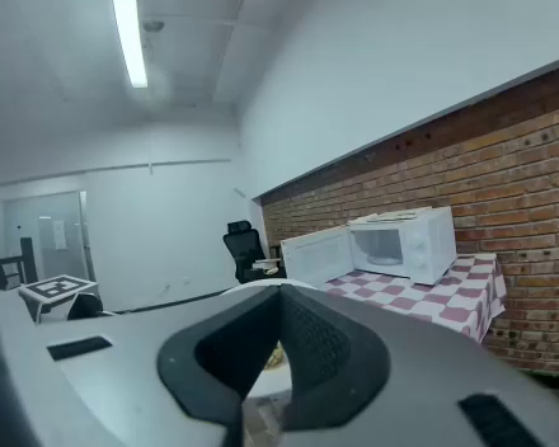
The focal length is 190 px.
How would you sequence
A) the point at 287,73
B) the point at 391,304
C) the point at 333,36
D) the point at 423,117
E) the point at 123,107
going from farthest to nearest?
1. the point at 123,107
2. the point at 287,73
3. the point at 333,36
4. the point at 423,117
5. the point at 391,304

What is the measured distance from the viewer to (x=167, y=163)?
248.9cm

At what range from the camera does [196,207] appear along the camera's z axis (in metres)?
2.697

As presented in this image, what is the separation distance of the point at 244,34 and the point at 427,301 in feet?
8.437

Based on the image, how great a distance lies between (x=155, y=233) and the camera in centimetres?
246.5

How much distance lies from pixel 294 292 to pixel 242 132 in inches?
121.73

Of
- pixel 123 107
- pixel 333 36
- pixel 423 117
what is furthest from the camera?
pixel 123 107

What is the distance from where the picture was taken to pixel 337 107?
1084 mm

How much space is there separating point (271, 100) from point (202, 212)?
1.826 metres

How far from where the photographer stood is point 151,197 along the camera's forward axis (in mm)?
2432

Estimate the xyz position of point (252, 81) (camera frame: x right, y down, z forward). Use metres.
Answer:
(-0.378, -1.853, 2.096)

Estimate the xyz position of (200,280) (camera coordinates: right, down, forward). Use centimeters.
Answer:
(-115.8, 85.0, 271.8)

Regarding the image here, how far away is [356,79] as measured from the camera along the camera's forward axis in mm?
890

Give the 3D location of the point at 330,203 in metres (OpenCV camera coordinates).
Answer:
(0.435, -0.161, 1.578)

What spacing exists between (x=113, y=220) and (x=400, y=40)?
11.333ft

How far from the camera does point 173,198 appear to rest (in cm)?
255.7

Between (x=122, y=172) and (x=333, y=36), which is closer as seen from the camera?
(x=333, y=36)

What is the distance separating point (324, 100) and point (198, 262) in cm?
259.4

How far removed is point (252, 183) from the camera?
274.5 centimetres

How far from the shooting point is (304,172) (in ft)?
5.181

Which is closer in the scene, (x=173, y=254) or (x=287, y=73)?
(x=287, y=73)

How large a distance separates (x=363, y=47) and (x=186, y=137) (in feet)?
8.778
